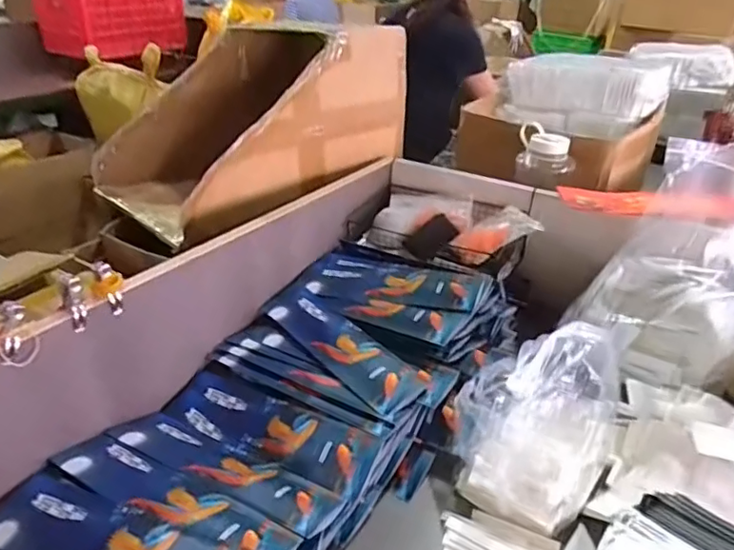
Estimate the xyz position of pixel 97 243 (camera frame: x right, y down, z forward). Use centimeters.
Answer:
(-47.2, -5.6, 97.9)

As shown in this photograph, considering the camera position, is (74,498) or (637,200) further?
(637,200)

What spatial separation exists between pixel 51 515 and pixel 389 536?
328 mm

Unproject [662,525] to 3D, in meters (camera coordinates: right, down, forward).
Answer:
(0.305, 0.260, 0.580)

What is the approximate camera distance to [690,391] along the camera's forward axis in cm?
69.8

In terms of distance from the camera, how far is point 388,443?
2.031 ft

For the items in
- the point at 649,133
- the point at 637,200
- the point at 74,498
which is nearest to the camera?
the point at 74,498

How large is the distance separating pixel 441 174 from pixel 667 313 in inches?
16.88

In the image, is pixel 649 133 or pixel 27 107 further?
pixel 27 107

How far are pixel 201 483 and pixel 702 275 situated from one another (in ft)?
2.06

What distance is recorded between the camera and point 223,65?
114.1cm

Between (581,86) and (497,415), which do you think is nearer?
(497,415)

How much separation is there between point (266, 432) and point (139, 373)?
0.17m

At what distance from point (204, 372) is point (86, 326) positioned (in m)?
0.19

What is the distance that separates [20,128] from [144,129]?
6.003 feet

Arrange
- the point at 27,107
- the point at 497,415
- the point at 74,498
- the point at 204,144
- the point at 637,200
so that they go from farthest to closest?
the point at 27,107
the point at 204,144
the point at 637,200
the point at 497,415
the point at 74,498

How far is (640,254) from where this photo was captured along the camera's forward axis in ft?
2.59

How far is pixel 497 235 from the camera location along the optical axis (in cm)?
85.9

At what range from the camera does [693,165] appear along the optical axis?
74.5cm

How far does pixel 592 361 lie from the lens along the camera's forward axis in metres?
0.63

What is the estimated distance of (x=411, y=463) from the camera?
647 millimetres

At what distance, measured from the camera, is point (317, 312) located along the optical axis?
0.79m

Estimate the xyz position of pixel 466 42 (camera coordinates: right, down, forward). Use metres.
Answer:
(0.289, -0.680, 1.635)
